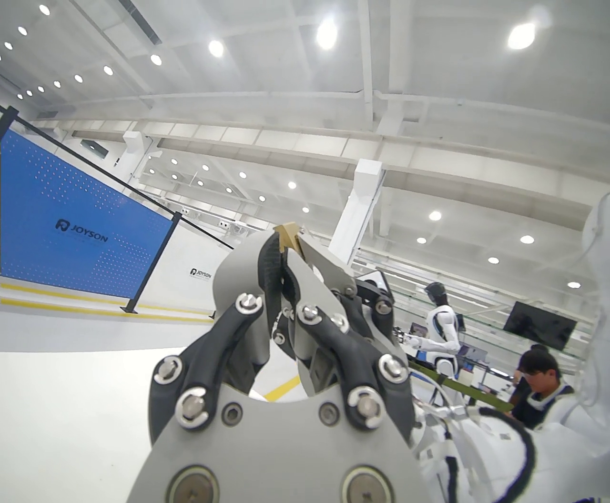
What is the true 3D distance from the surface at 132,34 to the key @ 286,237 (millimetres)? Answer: 6679 millimetres
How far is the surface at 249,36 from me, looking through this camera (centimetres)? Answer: 382.5 centimetres
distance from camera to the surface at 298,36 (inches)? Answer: 139.3 inches
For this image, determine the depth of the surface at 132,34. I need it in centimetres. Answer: 411.6 centimetres
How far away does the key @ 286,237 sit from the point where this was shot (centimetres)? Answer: 16.5 centimetres
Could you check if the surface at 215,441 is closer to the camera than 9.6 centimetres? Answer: Yes
